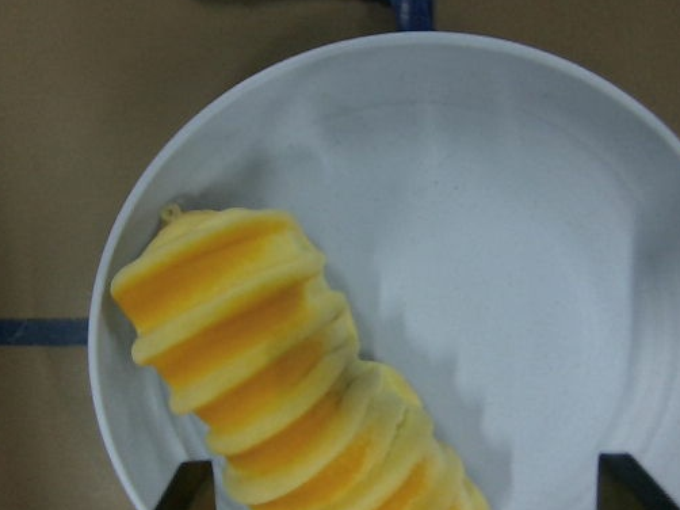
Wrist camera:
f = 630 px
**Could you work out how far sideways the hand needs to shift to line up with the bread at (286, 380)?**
Left by 30mm.

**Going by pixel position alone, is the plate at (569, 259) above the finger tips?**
Yes.

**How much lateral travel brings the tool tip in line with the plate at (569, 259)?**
Right by 57mm.

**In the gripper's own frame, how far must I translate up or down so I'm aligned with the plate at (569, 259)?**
Up by 48mm.

